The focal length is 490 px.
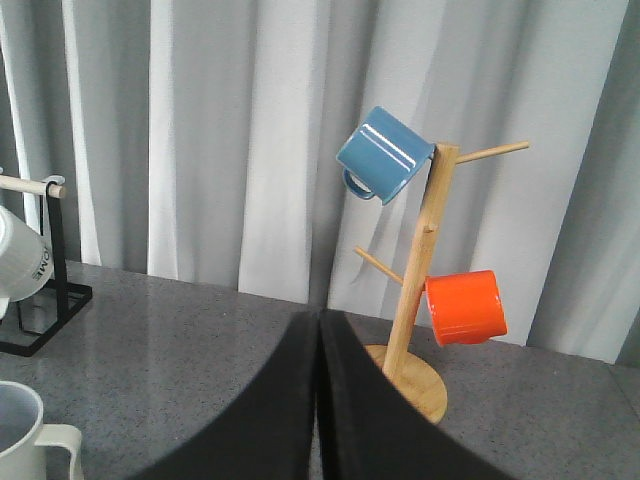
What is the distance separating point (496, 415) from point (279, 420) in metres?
0.558

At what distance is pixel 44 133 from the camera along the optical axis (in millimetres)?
676

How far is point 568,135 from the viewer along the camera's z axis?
553 millimetres

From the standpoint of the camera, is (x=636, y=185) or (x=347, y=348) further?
(x=636, y=185)

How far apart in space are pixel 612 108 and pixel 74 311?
68.4 cm

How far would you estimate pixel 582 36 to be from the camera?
1.686 ft

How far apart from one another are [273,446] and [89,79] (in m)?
0.656

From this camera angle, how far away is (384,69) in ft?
1.856

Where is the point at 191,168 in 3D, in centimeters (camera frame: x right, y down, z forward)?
(-16.7, -8.0, 65.8)

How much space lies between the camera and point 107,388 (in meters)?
0.518

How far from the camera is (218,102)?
643mm

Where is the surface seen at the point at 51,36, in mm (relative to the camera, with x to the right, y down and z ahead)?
(-339, -245, 635)

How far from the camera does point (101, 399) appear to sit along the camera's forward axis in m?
0.503

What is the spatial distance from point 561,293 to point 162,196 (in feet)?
1.802

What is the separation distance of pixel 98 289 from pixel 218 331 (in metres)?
0.185

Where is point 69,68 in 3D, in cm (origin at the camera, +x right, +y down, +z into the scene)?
(-30.1, -19.5, 60.6)

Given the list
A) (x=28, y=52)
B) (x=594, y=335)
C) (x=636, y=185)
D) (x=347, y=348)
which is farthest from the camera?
(x=594, y=335)

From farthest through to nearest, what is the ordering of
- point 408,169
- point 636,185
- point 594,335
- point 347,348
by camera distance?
point 594,335 > point 636,185 > point 408,169 > point 347,348

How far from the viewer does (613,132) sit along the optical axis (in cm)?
57.4

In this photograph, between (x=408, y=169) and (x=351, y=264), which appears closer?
(x=408, y=169)

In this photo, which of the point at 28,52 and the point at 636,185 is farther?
the point at 28,52

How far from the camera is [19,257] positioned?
49.6 cm

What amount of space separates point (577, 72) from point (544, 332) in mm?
351
